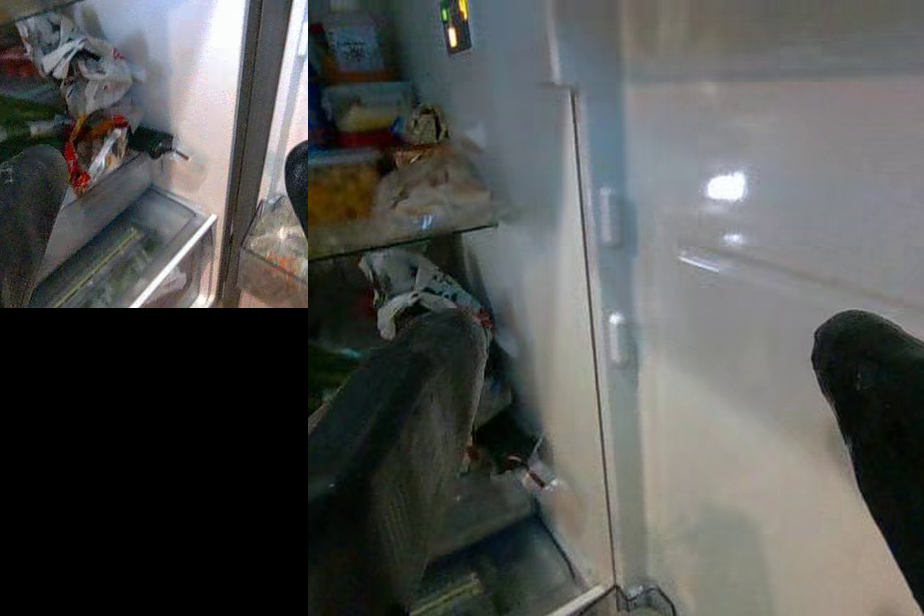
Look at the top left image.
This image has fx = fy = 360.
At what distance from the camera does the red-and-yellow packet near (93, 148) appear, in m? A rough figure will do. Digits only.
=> 0.52
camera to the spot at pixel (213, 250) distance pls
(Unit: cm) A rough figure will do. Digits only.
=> 69
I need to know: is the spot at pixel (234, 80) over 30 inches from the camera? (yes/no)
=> No.
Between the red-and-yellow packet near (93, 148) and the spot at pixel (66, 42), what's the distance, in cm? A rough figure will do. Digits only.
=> 16
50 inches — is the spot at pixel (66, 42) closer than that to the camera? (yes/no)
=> Yes.
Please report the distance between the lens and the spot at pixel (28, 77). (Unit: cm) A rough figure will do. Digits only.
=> 54
